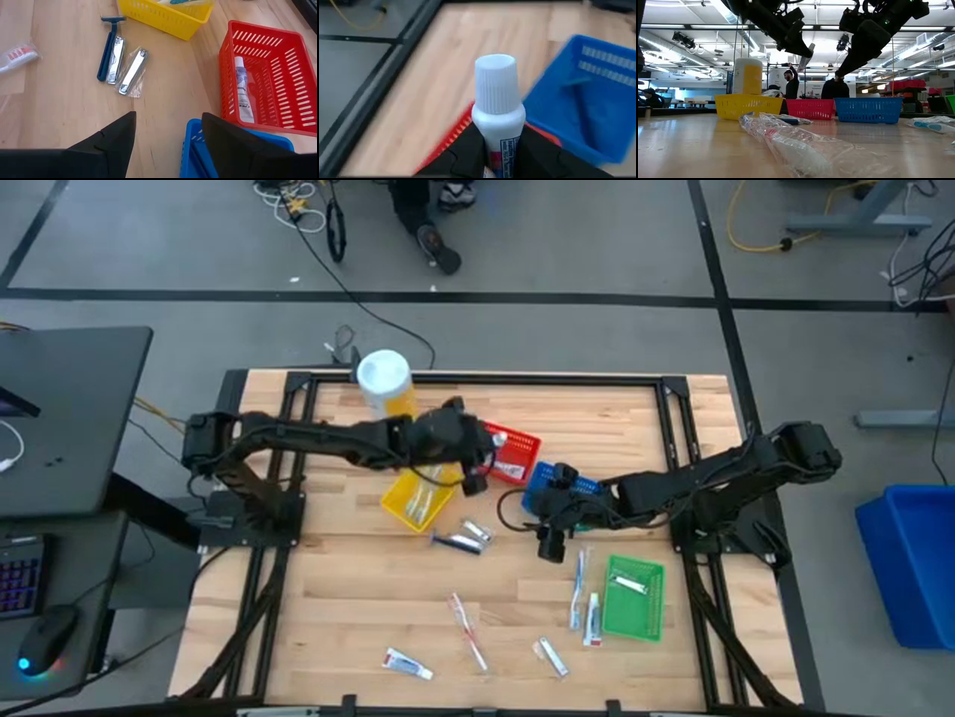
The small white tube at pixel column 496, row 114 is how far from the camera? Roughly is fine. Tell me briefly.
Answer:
Close to 83 millimeters.
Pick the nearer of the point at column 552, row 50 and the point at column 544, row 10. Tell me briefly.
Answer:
The point at column 552, row 50 is in front.
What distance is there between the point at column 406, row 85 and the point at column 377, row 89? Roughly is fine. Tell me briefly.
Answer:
Approximately 46 millimeters.
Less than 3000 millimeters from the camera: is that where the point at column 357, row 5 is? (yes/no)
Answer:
Yes.
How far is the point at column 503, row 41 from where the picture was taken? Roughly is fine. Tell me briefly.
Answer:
It's roughly 424 millimeters from the lens.
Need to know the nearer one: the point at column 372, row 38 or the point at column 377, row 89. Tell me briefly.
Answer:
The point at column 377, row 89 is closest.
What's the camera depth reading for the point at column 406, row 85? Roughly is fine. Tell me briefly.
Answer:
403 millimeters.
